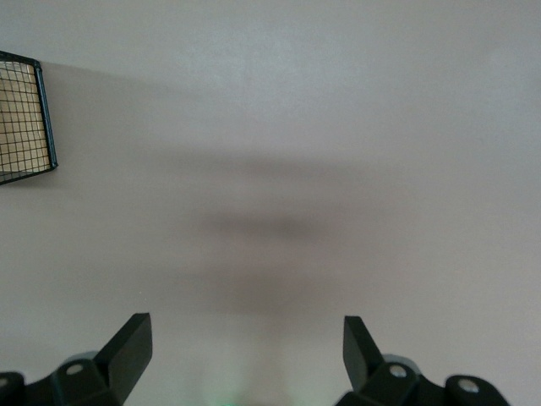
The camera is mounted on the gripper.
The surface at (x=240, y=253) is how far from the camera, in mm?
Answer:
It's roughly 557 millimeters from the lens.
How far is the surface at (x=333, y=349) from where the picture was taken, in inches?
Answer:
It's roughly 24.4 inches from the lens.
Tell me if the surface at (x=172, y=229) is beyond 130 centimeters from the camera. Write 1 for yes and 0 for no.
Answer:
0
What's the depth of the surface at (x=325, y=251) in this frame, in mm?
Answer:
560 millimeters, roughly.
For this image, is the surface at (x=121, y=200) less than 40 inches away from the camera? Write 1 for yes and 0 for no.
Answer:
1
